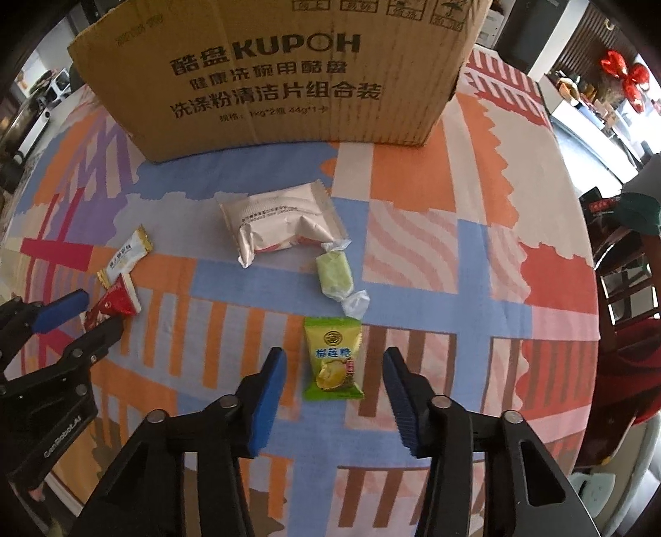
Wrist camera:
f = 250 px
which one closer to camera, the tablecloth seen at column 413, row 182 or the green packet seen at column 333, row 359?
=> the green packet
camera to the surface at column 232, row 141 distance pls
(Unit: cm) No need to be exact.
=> about 16 centimeters
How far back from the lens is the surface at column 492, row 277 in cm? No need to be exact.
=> about 15 centimeters
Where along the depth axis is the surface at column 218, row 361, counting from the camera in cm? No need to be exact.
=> about 13 centimeters
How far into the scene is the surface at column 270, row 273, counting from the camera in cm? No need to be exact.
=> about 15 centimeters
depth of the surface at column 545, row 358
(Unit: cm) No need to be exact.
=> about 14 centimeters
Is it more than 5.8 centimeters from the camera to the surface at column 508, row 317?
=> yes
